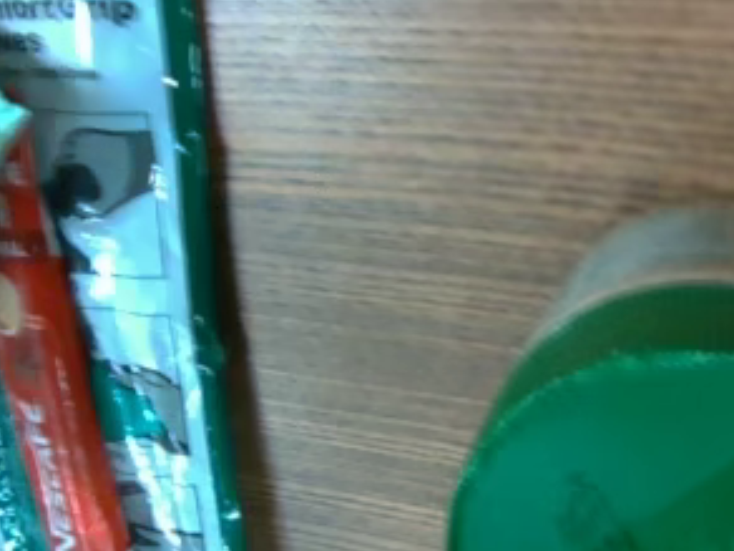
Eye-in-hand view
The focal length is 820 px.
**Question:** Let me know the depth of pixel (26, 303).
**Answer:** 21.2cm

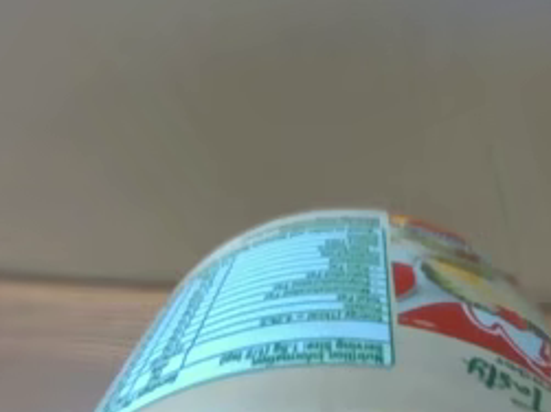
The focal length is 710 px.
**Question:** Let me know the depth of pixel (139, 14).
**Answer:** 21.9cm

